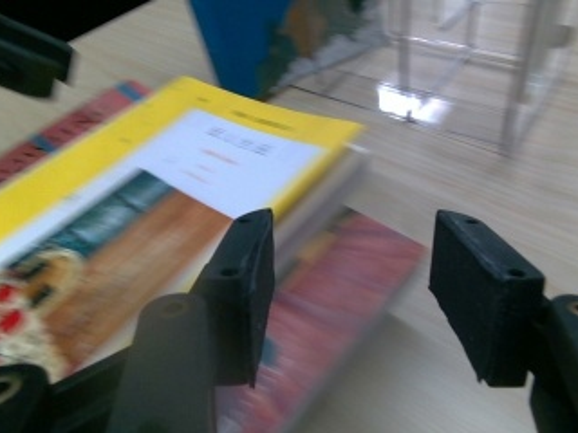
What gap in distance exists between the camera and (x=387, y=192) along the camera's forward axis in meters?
0.255

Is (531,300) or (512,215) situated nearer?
(531,300)

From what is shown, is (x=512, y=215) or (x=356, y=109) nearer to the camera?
(x=512, y=215)

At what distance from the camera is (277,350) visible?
13.9 centimetres

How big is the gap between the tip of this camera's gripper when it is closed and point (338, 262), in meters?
0.049

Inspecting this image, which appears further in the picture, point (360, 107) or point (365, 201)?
point (360, 107)

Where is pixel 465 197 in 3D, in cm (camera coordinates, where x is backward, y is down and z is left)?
(-24.0, -1.2, -11.2)

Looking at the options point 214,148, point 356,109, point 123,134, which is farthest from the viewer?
point 356,109

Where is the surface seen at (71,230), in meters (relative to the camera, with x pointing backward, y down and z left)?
(-0.178, 0.006, 0.095)

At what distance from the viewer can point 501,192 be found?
0.238m

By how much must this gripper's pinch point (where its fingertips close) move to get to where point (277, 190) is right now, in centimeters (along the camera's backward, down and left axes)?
(-5.0, -1.9, 2.2)

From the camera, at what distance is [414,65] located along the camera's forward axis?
344mm

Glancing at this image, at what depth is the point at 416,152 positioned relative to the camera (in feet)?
0.897

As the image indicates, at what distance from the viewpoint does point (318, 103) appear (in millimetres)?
331

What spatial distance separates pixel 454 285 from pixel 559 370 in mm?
28

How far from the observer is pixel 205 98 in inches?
8.87

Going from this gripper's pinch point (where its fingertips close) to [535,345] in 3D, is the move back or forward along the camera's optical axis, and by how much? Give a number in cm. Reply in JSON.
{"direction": "back", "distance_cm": 4.3}

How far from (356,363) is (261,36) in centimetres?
25.3

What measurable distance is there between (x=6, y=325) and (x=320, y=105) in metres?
0.258

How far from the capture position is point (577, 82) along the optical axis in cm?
29.1

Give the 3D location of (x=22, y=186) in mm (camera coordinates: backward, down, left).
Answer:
(-205, -15, 133)

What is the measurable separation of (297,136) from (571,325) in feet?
0.459

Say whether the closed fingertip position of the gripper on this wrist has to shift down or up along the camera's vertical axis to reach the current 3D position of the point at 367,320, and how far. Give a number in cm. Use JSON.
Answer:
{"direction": "down", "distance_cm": 2.9}

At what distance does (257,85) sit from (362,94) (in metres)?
0.088

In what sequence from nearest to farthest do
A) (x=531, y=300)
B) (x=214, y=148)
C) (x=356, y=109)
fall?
(x=531, y=300), (x=214, y=148), (x=356, y=109)

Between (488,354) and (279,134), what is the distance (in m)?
0.138

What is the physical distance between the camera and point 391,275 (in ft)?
0.491
